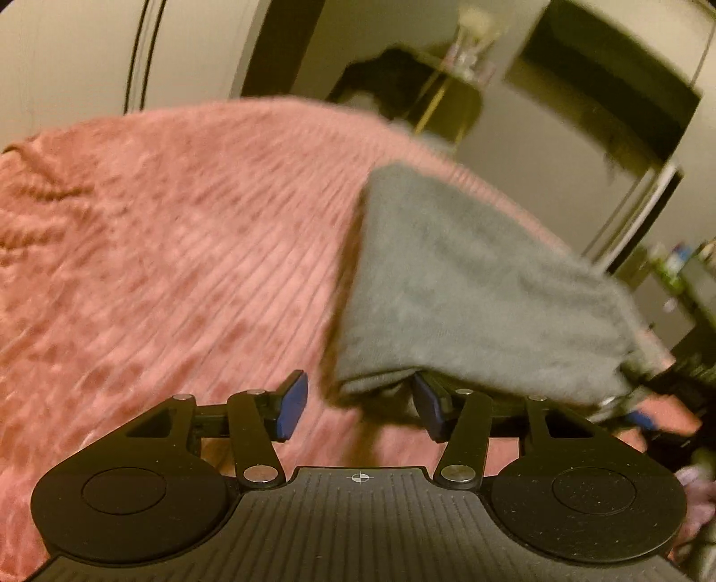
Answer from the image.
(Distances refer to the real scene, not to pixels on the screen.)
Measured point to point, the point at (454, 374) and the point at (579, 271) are 26cm apart.
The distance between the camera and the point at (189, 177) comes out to 28cm.
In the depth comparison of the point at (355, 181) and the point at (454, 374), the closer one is the point at (454, 374).
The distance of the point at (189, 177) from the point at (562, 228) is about 194cm.
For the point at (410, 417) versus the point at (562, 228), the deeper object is the point at (562, 228).
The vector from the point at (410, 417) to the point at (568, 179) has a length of 191cm.
